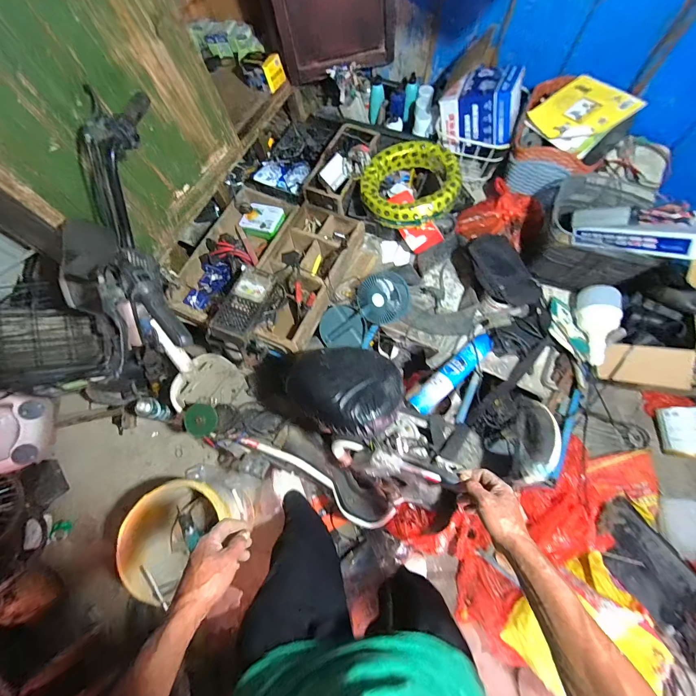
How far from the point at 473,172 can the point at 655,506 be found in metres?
1.47

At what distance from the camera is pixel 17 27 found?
24.46 inches

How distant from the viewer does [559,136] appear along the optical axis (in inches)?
39.90

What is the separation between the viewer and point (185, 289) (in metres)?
1.16

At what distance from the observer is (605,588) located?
106.0cm

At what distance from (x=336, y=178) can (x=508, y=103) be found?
57.7 centimetres

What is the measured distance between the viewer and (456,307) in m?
1.12

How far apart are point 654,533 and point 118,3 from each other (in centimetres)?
230.1

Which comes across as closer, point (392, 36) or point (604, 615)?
point (604, 615)

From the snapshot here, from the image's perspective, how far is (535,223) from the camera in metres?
1.17

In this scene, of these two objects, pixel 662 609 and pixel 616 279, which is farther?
pixel 662 609

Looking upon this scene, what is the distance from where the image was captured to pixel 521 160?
1071mm

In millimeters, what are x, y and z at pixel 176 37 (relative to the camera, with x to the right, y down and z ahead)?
(-445, -805, 849)

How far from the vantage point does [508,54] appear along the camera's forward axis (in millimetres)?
1124

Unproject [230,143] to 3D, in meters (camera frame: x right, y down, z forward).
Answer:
(-0.397, -0.688, 1.103)

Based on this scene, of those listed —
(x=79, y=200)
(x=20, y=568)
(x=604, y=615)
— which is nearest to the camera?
(x=79, y=200)

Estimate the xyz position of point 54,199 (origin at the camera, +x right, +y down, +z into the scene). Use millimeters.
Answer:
(-673, -341, 752)

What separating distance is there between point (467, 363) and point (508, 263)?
36.5 cm

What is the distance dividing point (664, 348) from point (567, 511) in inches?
24.62

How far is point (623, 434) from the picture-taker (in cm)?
133.2

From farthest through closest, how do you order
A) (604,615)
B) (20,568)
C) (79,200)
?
(20,568) > (604,615) > (79,200)

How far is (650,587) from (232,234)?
202.3cm

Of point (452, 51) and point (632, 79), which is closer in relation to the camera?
point (632, 79)
